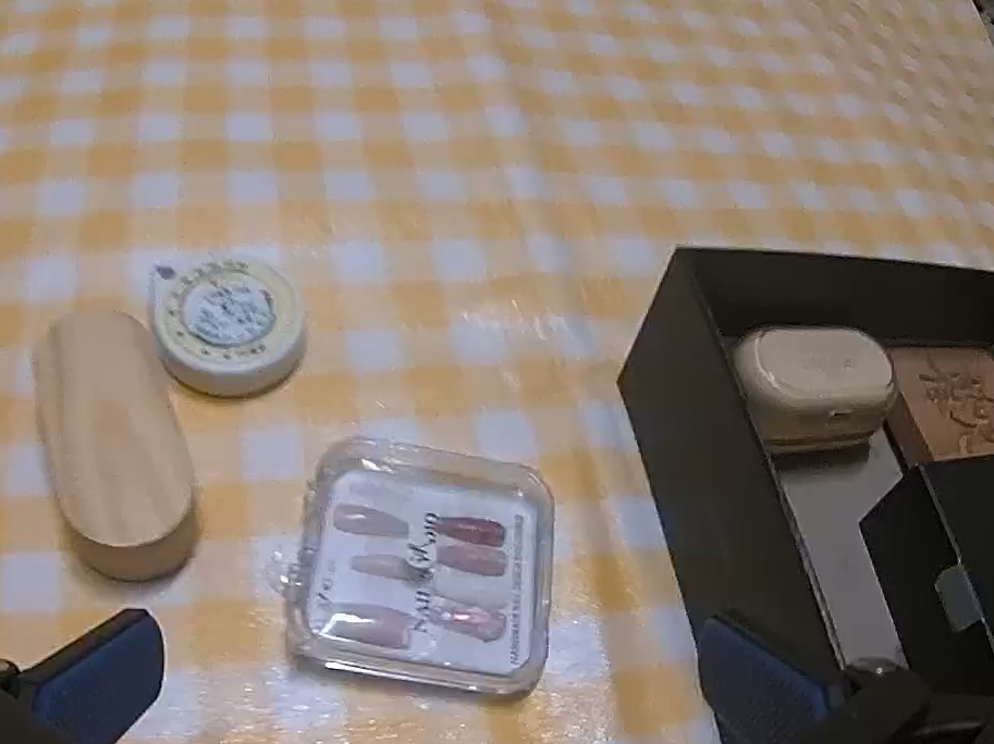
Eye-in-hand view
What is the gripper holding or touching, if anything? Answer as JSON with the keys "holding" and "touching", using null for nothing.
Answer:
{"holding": null, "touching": null}
Find the true width of the round cream tin at [229, 326]. Roughly is fine.
Answer:
approximately 5 centimeters
Looking at this photo, is the beige earbud case at [814, 386] or the yellow checked cloth at [433, 71] farther from where the picture was taken?
Answer:
the yellow checked cloth
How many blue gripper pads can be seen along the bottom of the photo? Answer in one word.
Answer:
Two
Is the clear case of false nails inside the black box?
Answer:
No, the clear case is on the checked cloth outside the box.
